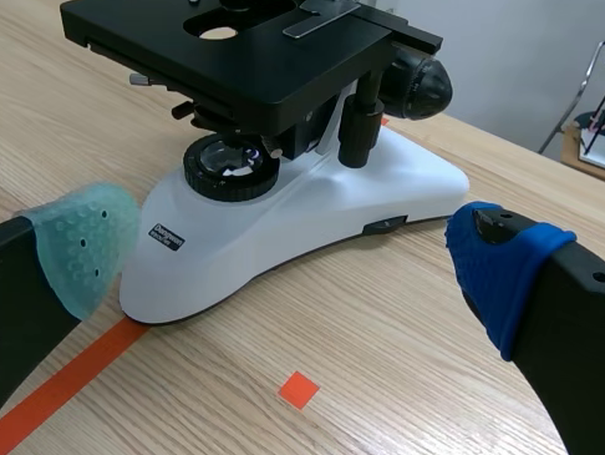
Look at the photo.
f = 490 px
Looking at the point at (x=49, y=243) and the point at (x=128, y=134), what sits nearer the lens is the point at (x=49, y=243).
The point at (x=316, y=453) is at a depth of 0.289 metres.
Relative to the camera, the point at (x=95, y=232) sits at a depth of 0.112 metres.
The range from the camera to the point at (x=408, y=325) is 0.359 metres.
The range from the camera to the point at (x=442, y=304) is 0.378 metres.
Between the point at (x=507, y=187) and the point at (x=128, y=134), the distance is 0.387 metres.
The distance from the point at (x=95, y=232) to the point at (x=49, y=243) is 0.014 metres.
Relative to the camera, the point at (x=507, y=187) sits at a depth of 0.494 metres.
